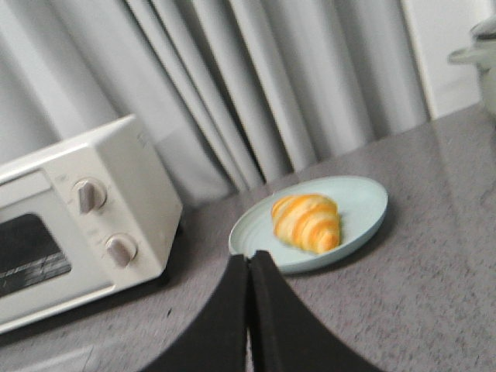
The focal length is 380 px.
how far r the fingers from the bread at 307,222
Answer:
31.7 cm in a straight line.
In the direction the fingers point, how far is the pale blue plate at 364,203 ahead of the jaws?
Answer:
33.8 cm.
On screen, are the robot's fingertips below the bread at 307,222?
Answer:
Yes.
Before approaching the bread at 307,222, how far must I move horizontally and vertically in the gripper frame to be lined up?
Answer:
Shift 6.7 cm right and 12.7 cm down.
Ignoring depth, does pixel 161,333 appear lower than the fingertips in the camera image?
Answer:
Yes.
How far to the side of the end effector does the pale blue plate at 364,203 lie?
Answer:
Approximately 14.8 cm right.
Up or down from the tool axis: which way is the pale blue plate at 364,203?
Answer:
You'd move down.
